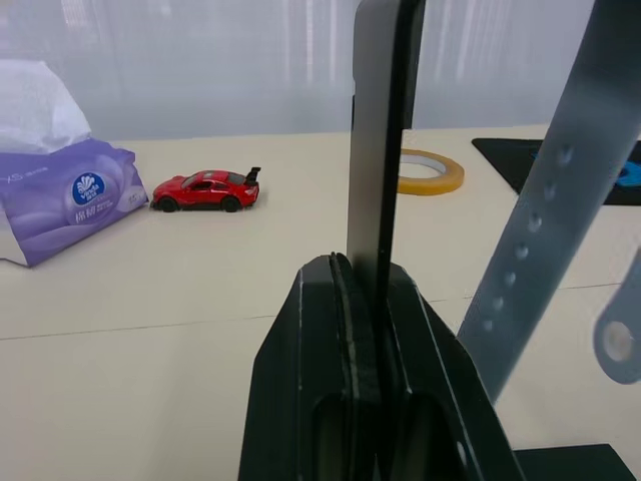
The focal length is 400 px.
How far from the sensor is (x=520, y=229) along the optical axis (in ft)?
0.330

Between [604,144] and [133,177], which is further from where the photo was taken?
[133,177]

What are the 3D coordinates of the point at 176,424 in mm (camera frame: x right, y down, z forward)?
(-64, 85, 180)

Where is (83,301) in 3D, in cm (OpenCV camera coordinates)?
(-15.4, 4.0, 25.8)

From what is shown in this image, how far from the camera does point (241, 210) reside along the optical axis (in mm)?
374

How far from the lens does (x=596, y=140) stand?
83 millimetres

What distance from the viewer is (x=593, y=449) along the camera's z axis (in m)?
0.167

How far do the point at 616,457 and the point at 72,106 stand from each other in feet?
1.485

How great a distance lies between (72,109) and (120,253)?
0.152 metres

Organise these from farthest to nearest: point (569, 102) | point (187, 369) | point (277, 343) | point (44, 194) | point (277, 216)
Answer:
point (277, 216), point (44, 194), point (187, 369), point (569, 102), point (277, 343)

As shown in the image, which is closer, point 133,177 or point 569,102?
point 569,102

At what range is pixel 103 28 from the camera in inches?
24.98

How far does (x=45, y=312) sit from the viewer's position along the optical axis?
248 millimetres

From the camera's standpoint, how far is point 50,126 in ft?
1.103

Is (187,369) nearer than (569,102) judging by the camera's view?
No

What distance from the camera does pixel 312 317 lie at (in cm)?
6.5

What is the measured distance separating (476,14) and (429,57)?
0.110m

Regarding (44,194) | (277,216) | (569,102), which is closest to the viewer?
(569,102)

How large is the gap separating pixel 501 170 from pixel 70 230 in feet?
1.437

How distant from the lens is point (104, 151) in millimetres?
338

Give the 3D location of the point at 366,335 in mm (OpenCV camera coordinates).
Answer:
(8, 15, 64)

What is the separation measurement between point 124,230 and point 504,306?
12.58 inches

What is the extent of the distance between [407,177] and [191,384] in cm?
30.2
